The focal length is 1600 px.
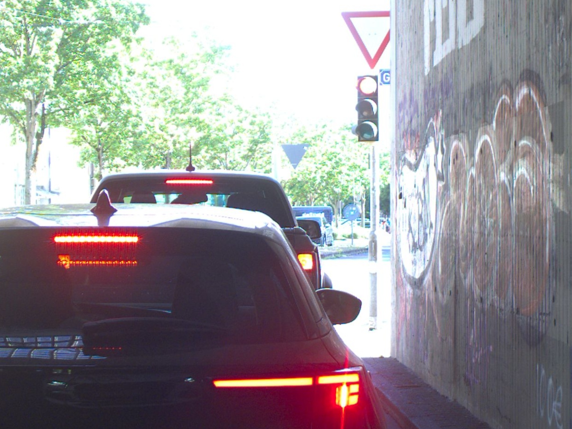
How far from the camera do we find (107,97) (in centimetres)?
6078

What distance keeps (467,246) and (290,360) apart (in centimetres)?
769

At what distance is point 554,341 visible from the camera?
29.0ft

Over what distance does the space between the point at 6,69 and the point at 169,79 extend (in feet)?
42.7

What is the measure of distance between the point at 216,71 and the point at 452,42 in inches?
2585

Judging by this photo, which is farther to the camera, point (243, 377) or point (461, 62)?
point (461, 62)

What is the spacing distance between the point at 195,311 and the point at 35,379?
0.48 m

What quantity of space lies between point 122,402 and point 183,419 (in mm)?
172

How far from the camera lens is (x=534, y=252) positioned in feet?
31.2

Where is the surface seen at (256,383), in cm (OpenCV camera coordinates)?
(-8, 46, 437)

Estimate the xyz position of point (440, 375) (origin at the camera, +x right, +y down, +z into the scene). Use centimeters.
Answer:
(129, 134, 1335)

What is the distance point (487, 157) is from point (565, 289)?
8.24 ft

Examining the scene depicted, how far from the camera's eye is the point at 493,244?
10.9m

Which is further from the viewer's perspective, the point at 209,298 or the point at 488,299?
the point at 488,299

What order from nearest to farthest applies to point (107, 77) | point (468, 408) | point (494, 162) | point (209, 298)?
1. point (209, 298)
2. point (494, 162)
3. point (468, 408)
4. point (107, 77)

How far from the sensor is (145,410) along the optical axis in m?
4.31

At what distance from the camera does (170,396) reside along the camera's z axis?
4294 millimetres

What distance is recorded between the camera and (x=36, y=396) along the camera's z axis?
14.0 feet

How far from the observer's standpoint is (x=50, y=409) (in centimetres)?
438

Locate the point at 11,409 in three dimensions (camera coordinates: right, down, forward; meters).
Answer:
(-0.74, 0.52, 4.33)

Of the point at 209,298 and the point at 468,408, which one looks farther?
the point at 468,408

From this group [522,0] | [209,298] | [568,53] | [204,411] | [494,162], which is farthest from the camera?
[494,162]

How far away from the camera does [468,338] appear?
39.0ft
